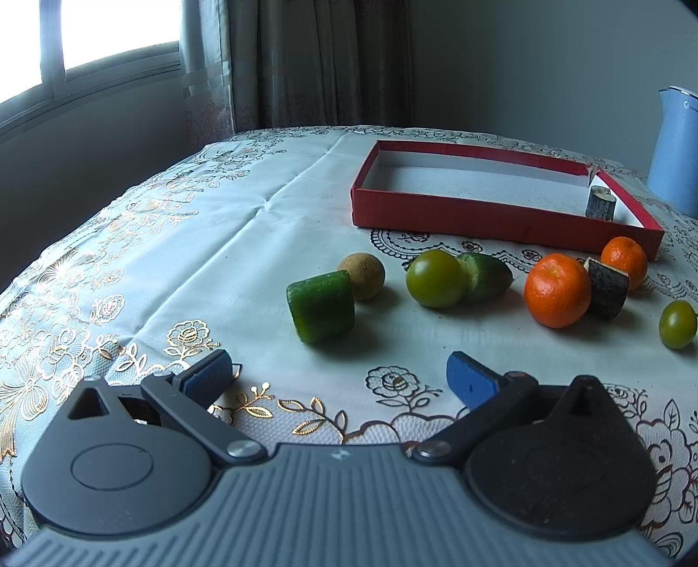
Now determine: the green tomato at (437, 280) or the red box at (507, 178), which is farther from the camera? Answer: red box
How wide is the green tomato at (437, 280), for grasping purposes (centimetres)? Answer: 3.3
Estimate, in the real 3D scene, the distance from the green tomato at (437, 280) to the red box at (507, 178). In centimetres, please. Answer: 27.6
